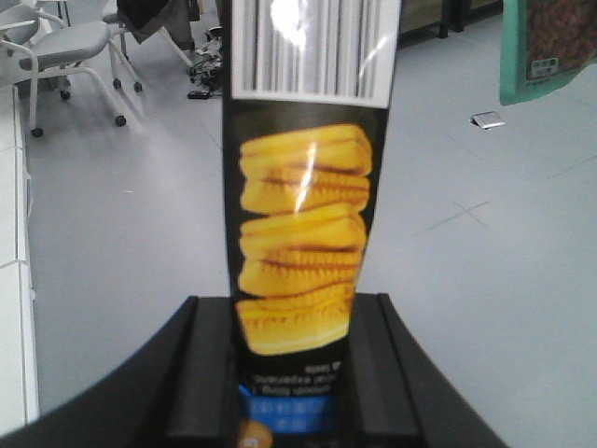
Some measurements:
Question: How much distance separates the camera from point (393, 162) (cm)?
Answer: 202.5

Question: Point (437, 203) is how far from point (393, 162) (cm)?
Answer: 32.7

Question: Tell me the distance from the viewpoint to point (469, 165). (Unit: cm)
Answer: 193.9

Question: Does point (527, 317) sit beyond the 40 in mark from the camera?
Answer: yes

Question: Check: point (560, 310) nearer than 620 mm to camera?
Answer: no

